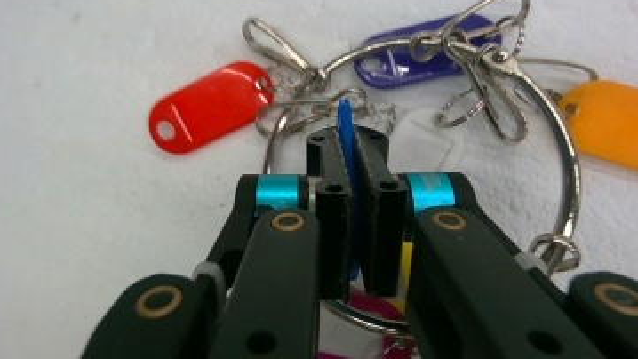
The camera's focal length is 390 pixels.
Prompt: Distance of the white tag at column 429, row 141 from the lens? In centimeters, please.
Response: Approximately 12.6 centimeters.

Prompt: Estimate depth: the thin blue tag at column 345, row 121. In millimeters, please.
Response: Approximately 106 millimeters.

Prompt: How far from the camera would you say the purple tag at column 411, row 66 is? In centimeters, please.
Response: Approximately 12.8 centimeters.

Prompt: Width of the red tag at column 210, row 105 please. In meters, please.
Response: Approximately 0.021 meters.

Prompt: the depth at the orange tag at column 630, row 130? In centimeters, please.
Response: Approximately 10.7 centimeters.

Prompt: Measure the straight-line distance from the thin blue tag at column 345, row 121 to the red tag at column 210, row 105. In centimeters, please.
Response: Approximately 5.4 centimeters.

